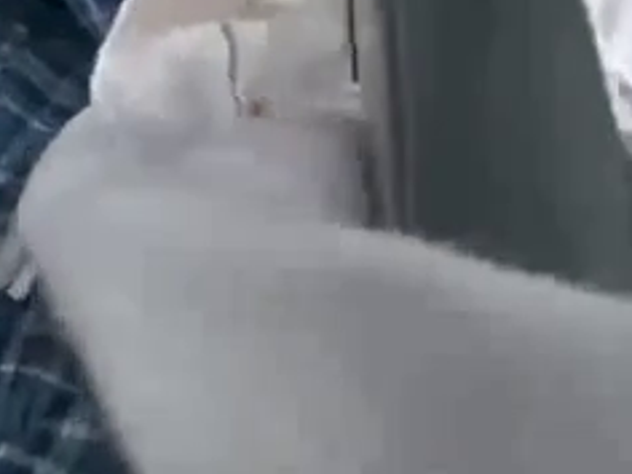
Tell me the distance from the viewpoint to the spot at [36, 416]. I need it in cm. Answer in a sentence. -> The range from the camera to the spot at [36, 416] is 32.3 centimetres.
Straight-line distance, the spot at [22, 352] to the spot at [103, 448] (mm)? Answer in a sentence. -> From the spot at [22, 352] to the spot at [103, 448] it is 48 millimetres.
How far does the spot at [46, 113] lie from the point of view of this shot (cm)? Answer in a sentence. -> The z-distance from the camera to the spot at [46, 113] is 34.9 centimetres.
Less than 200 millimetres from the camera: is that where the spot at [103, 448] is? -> no
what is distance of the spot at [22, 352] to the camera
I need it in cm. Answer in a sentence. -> The estimated depth of the spot at [22, 352] from the camera is 33.5 centimetres.
